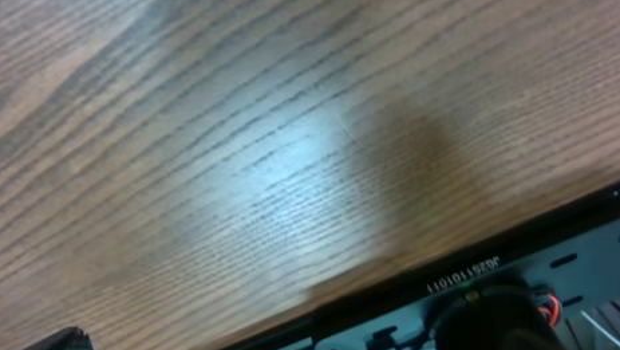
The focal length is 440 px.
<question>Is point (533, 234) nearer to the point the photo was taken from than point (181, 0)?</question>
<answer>No</answer>
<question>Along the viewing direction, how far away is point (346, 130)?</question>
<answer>0.222 m</answer>
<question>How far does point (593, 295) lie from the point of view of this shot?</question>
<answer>0.269 m</answer>
